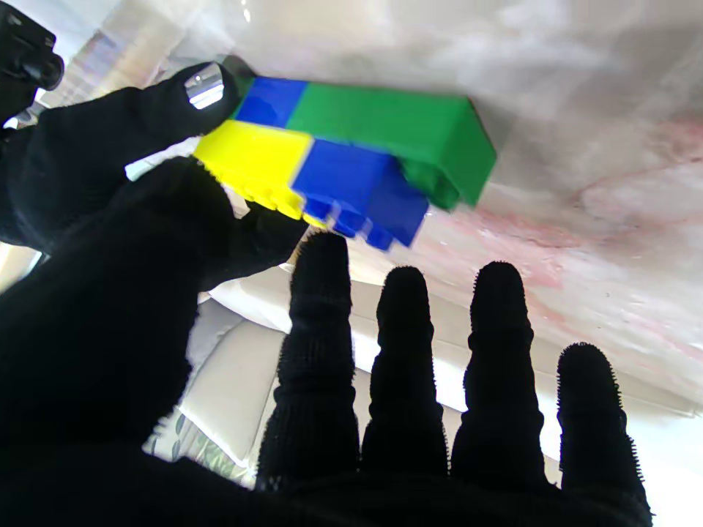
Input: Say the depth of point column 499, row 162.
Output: About 13.0 cm
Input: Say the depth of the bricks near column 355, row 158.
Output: About 11.4 cm
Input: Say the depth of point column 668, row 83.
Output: About 7.1 cm
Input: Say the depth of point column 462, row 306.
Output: About 54.5 cm
